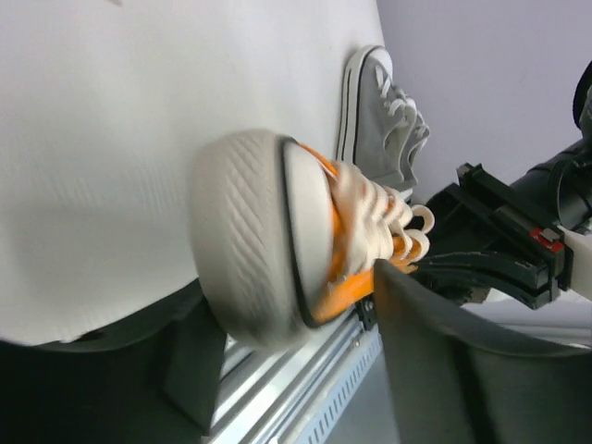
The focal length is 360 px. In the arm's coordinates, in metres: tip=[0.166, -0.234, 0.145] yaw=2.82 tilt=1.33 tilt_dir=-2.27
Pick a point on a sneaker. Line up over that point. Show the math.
Sneaker: pixel (292, 228)
Going straight down, the gripper lands at: (125, 284)
Error right in the image ≈ -0.041 m (measured parallel to the ground, though from here the point appears right of the landing spot)
Error up in the image ≈ 0.005 m
Image right, in the arm's axes = (cos(yaw), sin(yaw)) = (cos(2.82), sin(2.82)) = (-0.949, 0.316)
Image up, in the arm's axes = (-sin(yaw), cos(yaw)) = (-0.316, -0.949)
Move = error right × image right + error up × image up = -0.041 × (-0.949, 0.316) + 0.005 × (-0.316, -0.949) = (0.037, -0.018) m
Target = tip + move = (0.166, -0.234) + (0.037, -0.018) = (0.203, -0.252) m
Length of the move = √(0.037² + (-0.018)²) = 0.041 m
Lined up before the move (within 0.02 m)? 0.041 ≥ 0.02, so no
